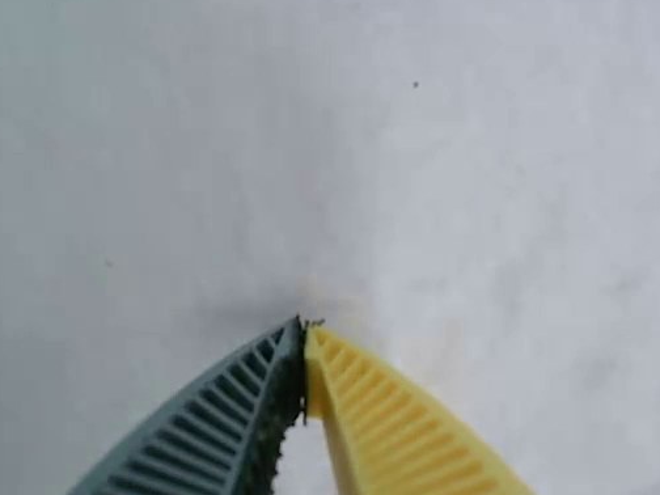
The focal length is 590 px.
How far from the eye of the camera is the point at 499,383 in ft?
0.426

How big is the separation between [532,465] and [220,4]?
11.8 centimetres

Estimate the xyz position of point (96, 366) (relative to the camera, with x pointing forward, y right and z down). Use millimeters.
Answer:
(129, -50, 25)

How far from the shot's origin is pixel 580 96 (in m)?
0.119

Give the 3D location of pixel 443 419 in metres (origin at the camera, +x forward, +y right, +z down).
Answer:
(0.098, 0.019, 0.028)

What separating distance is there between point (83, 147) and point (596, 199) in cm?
10.6

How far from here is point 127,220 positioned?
123 mm

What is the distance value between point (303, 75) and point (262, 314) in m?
0.051

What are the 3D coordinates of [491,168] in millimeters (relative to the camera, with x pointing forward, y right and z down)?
(122, 33, -16)

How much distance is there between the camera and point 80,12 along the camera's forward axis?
0.382ft

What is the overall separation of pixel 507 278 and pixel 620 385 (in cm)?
3.5

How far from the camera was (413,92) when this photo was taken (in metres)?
0.119

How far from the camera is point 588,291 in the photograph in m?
0.126

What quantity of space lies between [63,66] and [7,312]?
53 millimetres

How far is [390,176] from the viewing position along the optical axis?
12.2 cm

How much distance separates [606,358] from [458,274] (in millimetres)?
38

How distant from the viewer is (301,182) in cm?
12.2

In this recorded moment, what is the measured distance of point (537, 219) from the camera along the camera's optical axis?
12.3 centimetres
